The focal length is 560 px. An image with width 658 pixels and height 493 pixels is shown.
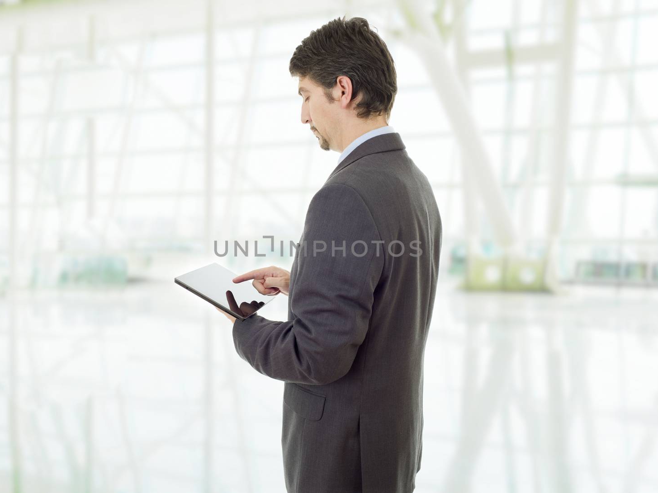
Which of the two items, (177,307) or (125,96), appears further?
(125,96)

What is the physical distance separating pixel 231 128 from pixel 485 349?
1549 centimetres

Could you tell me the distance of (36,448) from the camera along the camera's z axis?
3429 millimetres

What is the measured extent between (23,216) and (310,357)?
54.0ft

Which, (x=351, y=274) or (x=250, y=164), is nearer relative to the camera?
(x=351, y=274)

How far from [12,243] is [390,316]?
13.9 metres

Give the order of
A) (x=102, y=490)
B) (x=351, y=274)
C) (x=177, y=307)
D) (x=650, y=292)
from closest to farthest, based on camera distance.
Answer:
1. (x=351, y=274)
2. (x=102, y=490)
3. (x=177, y=307)
4. (x=650, y=292)

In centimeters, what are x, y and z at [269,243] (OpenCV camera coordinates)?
(-221, -10, 2069)

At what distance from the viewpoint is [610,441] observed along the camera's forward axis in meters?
3.70

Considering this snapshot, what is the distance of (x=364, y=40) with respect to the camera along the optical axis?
4.30 ft

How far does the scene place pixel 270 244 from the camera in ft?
67.3

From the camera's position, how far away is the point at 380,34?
4.59ft

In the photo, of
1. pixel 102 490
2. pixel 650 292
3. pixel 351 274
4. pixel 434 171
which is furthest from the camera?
pixel 434 171

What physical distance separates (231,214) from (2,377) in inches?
589

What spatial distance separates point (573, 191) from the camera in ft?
52.1

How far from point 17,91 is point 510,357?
488 inches

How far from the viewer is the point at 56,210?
626 inches

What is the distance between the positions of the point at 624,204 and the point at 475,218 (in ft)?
15.7

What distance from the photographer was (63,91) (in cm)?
1576

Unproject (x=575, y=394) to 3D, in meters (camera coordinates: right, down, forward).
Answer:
(2.06, 1.24, 4.75)

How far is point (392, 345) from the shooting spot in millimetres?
1364

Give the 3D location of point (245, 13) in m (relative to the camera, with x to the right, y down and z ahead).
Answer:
(-2.12, -5.94, 14.26)

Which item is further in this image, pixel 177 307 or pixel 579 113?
pixel 579 113
